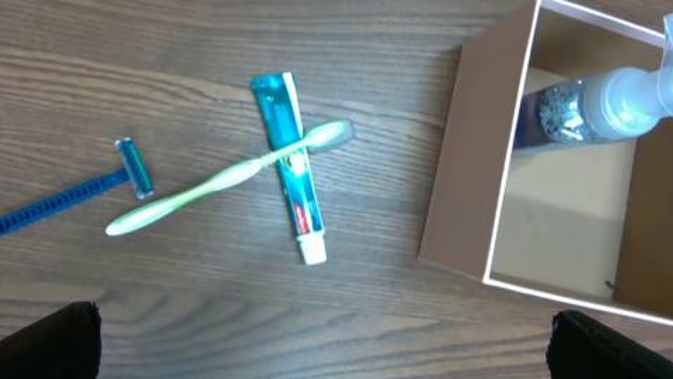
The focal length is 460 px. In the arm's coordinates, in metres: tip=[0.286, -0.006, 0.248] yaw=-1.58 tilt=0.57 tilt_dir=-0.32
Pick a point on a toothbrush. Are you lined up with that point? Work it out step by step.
Toothbrush: at (331, 133)
Going straight down, the gripper lands at: (259, 237)
Offset right in the picture ≈ 0.050 m
Offset up in the picture ≈ 0.077 m
Picture right, in the arm's axes = (cos(yaw), sin(yaw)) = (cos(-1.58), sin(-1.58)) = (-0.009, -1.000)
Picture up, in the arm's axes = (-sin(yaw), cos(yaw)) = (1.000, -0.009)
Move = offset right × picture right + offset up × picture up = 0.050 × (-0.009, -1.000) + 0.077 × (1.000, -0.009) = (0.077, -0.051) m
Target = tip + move = (0.286, -0.006) + (0.077, -0.051) = (0.363, -0.057) m
Length of the move = √(0.077² + (-0.051)²) = 0.092 m
Lined up (within 0.02 m)? 0.092 ≥ 0.02, so no
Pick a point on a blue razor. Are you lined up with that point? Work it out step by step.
Blue razor: at (4, 225)
Going straight down, the gripper lands at: (259, 237)
Offset right in the picture ≈ -0.172 m
Offset up in the picture ≈ 0.007 m
Picture right, in the arm's axes = (cos(yaw), sin(yaw)) = (cos(-1.58), sin(-1.58)) = (-0.009, -1.000)
Picture up, in the arm's axes = (-sin(yaw), cos(yaw)) = (1.000, -0.009)
Move = offset right × picture right + offset up × picture up = -0.172 × (-0.009, -1.000) + 0.007 × (1.000, -0.009) = (0.009, 0.172) m
Target = tip + move = (0.286, -0.006) + (0.009, 0.172) = (0.295, 0.166) m
Length of the move = √(0.009² + 0.172²) = 0.172 m
Lined up (within 0.02 m)? 0.172 ≥ 0.02, so no
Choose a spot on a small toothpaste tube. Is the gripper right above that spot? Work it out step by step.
Small toothpaste tube: at (274, 85)
Going straight down, the gripper lands at: (259, 237)
Offset right in the picture ≈ 0.009 m
Offset up in the picture ≈ 0.115 m
Picture right, in the arm's axes = (cos(yaw), sin(yaw)) = (cos(-1.58), sin(-1.58)) = (-0.009, -1.000)
Picture up, in the arm's axes = (-sin(yaw), cos(yaw)) = (1.000, -0.009)
Move = offset right × picture right + offset up × picture up = 0.009 × (-0.009, -1.000) + 0.115 × (1.000, -0.009) = (0.115, -0.010) m
Target = tip + move = (0.286, -0.006) + (0.115, -0.010) = (0.401, -0.016) m
Length of the move = √(0.115² + (-0.010)²) = 0.115 m
Lined up (within 0.02 m)? 0.115 ≥ 0.02, so no
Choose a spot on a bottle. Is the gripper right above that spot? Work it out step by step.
Bottle: at (601, 108)
Going straight down, the gripper lands at: (259, 237)
Offset right in the picture ≈ 0.185 m
Offset up in the picture ≈ 0.082 m
Picture right, in the arm's axes = (cos(yaw), sin(yaw)) = (cos(-1.58), sin(-1.58)) = (-0.009, -1.000)
Picture up, in the arm's axes = (-sin(yaw), cos(yaw)) = (1.000, -0.009)
Move = offset right × picture right + offset up × picture up = 0.185 × (-0.009, -1.000) + 0.082 × (1.000, -0.009) = (0.080, -0.186) m
Target = tip + move = (0.286, -0.006) + (0.080, -0.186) = (0.366, -0.192) m
Length of the move = √(0.080² + (-0.186)²) = 0.202 m
Lined up (within 0.02 m)? 0.202 ≥ 0.02, so no
